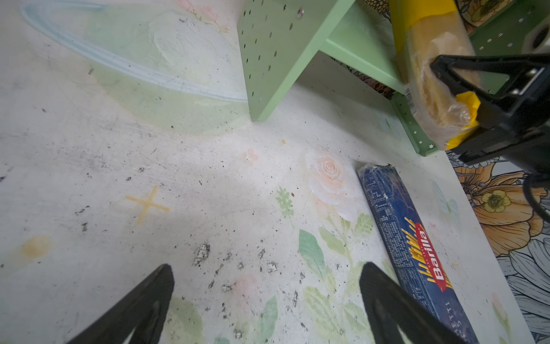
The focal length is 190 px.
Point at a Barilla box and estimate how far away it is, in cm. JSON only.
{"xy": [422, 278], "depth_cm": 25.2}
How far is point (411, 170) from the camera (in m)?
0.456
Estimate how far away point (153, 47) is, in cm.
22.9
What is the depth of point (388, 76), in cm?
22.0
